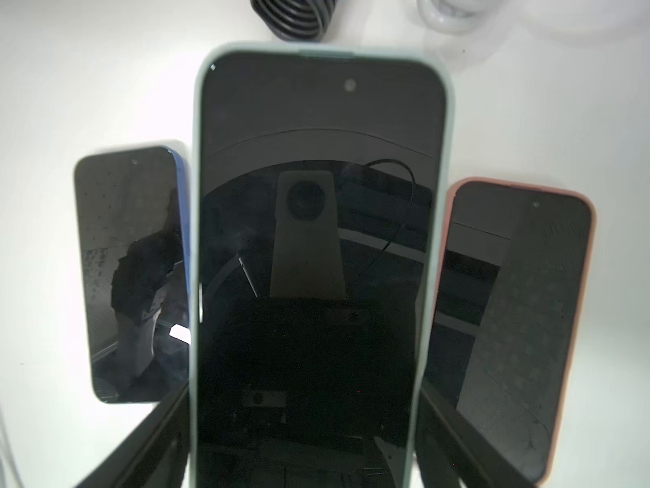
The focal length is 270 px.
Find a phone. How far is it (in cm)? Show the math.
Position in the image: (320, 170)
Opposite edges: (196, 263), (435, 275)
Size in pixels = √((435 - 196)² + (275 - 263)²) = 239 px
True size ≈ 7.1 cm
Depth = focal length × true size / size in pixels = 270 × 7.1 / 239 = 8.0 cm
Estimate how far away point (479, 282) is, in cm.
15.3
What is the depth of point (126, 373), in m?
0.173
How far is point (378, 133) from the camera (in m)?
0.077
